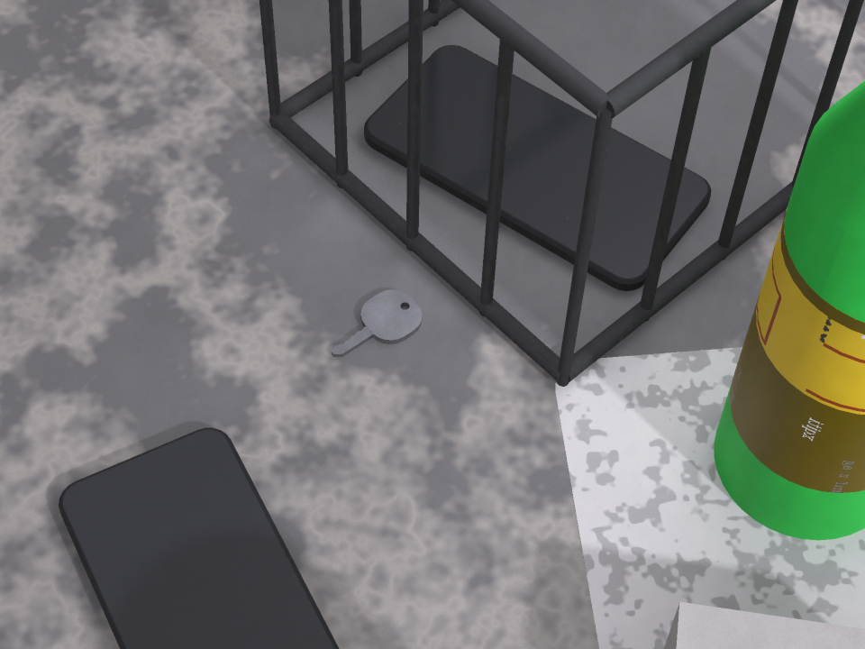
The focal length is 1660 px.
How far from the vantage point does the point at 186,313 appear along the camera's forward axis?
0.723 metres

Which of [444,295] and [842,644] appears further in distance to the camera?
[444,295]

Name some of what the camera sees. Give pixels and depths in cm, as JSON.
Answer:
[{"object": "key", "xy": [385, 321], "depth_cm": 71.9}]

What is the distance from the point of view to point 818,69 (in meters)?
0.811

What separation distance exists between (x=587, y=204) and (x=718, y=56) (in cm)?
24.4

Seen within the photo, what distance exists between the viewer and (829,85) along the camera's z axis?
699 mm

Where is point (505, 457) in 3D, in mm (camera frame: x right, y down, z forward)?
(30, 55, 686)

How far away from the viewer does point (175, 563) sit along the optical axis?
2.123 feet

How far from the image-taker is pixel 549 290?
2.408 feet

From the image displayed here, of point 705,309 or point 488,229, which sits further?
point 705,309

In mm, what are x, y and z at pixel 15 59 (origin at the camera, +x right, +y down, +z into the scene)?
(-202, -128, 804)

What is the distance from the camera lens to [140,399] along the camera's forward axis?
698 mm

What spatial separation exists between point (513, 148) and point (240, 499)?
21.7cm

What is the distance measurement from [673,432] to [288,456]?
0.160 metres

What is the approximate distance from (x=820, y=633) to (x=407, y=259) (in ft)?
0.830

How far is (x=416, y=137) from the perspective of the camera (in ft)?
2.232

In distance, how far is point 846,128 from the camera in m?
0.518

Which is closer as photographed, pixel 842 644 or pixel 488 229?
pixel 842 644
